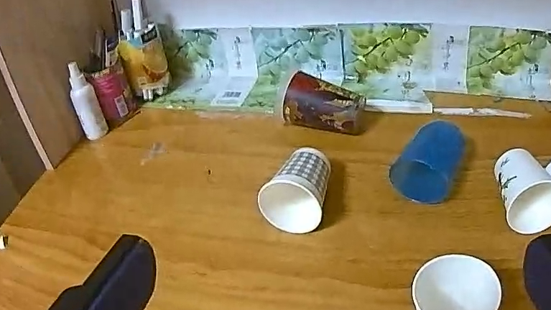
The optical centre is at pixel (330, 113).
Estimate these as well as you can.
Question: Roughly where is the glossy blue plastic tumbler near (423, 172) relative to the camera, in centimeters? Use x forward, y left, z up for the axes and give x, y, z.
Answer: (49.5, -10.1, -6.8)

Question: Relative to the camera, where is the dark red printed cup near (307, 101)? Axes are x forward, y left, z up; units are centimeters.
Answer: (60.8, 3.9, 1.6)

